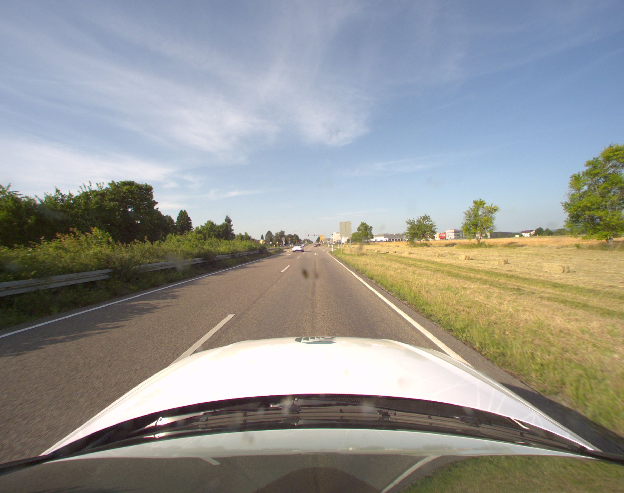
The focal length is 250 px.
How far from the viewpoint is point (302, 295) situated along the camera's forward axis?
736 cm

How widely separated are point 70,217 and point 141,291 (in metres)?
26.5

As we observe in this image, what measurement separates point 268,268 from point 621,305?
13891mm

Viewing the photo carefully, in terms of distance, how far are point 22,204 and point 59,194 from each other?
4.17 metres

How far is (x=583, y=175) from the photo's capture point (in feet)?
77.4

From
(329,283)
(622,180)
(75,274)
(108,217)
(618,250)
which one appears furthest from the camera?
(108,217)

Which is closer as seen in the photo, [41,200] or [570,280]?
[570,280]

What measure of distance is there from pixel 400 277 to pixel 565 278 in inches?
263

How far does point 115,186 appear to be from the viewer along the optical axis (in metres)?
34.2

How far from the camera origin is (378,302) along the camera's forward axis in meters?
6.38

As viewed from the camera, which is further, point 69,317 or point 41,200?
point 41,200

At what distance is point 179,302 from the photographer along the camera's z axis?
6.69m

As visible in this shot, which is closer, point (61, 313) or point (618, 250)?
point (61, 313)

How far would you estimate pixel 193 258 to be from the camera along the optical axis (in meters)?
13.1

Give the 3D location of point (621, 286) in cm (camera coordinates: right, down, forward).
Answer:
(1027, 130, 827)

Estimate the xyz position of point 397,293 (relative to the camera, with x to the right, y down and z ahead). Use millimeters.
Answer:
(2501, 1352, 7312)

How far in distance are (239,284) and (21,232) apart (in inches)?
1025

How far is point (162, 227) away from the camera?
1479 inches

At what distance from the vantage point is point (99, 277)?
302 inches

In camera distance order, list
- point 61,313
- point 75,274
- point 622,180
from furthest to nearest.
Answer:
point 622,180, point 75,274, point 61,313

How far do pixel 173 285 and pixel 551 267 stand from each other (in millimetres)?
17318

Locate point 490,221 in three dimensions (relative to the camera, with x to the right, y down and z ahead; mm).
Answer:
(24252, -3410, 33718)

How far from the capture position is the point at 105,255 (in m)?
8.54
